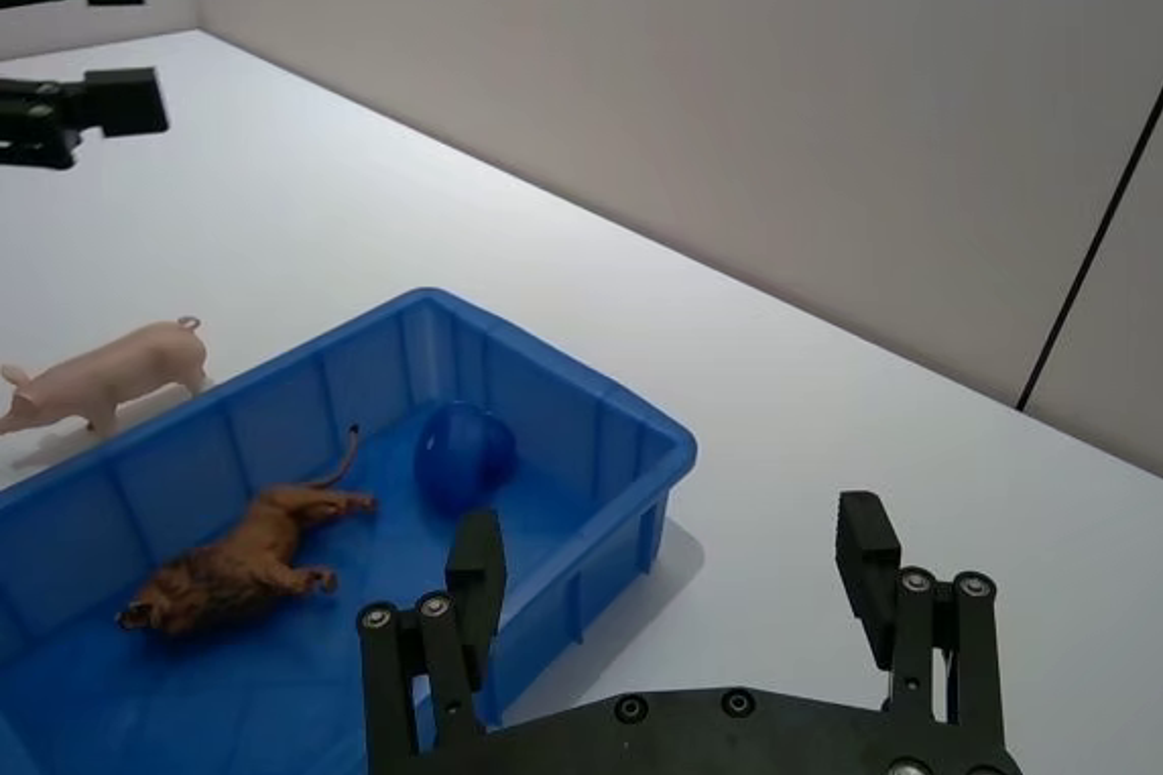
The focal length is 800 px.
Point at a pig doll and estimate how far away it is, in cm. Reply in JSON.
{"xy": [129, 369], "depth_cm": 38.6}
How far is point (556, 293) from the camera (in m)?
0.545
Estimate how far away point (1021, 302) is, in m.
0.469
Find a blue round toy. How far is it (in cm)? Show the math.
Pixel: (462, 446)
Endpoints: (423, 493), (498, 419)
Span in pixels = √((498 − 423)² + (493 − 419)²) = 105 px
Real span ≈ 5.0 cm
Distance from the camera = focal length × real span / span in pixels = 800 × 5.0 / 105 = 38.1 cm
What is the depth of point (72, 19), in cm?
82.5
